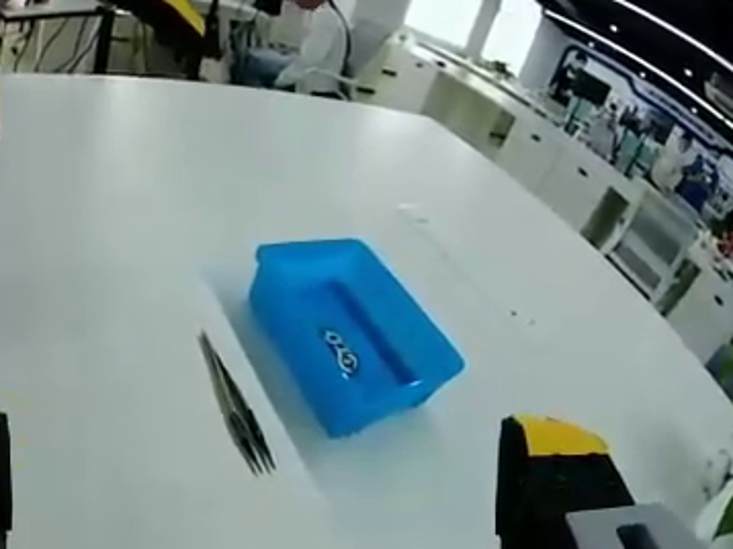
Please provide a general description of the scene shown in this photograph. A blue plastic container with small metallic items inside sits on a white table, with a pair of dark tweezers lying beside it. Black and yellow parts of a gripper are visible at the lower edge. In the background there is a bright indoor workspace with white cabinets, equipment and a seated person.
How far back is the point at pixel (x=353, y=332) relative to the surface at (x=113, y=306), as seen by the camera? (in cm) 10.5
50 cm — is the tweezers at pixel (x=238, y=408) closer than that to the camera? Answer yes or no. yes
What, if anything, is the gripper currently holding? Nothing appears to be held.
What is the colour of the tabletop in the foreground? White
